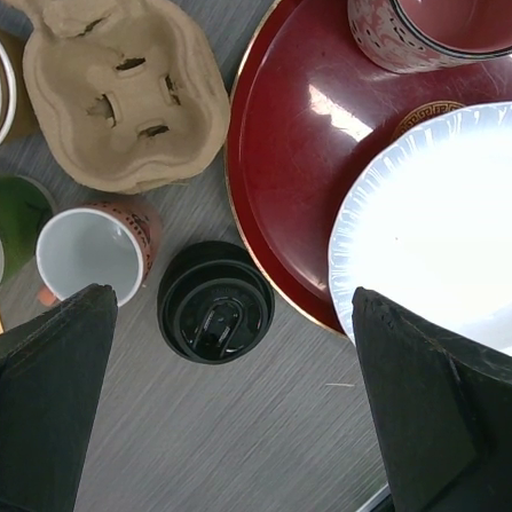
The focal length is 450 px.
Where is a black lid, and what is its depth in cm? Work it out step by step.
Location: (214, 299)
Endpoints: (216, 242), (216, 363)
Size in pixels = 363 − 242 = 121 px
Actual size ≈ 9.1 cm
Distance = focal length × actual size ÷ size in pixels = 450 × 9.1 ÷ 121 = 33.8 cm
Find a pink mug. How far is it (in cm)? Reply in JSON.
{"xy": [479, 20], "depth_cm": 27.8}
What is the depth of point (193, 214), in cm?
35.3
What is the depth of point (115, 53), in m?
0.274
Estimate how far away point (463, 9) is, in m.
0.289
